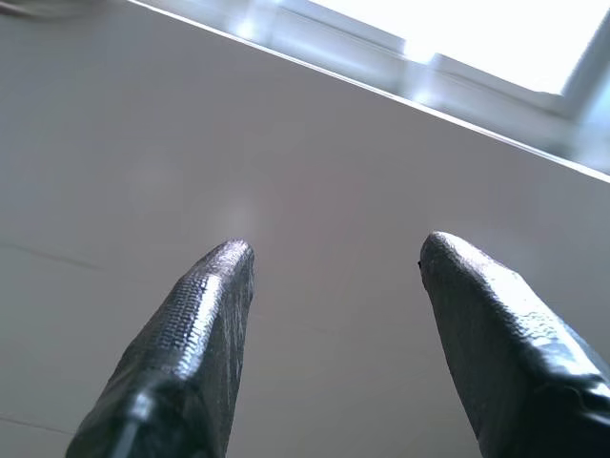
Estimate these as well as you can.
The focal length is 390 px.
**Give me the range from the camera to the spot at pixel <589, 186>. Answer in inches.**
13.1

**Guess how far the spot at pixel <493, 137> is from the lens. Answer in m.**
0.320

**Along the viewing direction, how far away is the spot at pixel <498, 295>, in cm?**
6.8

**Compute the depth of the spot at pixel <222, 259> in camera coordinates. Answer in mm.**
86

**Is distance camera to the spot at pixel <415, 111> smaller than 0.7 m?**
yes

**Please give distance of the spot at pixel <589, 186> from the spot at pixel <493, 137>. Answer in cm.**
9.8

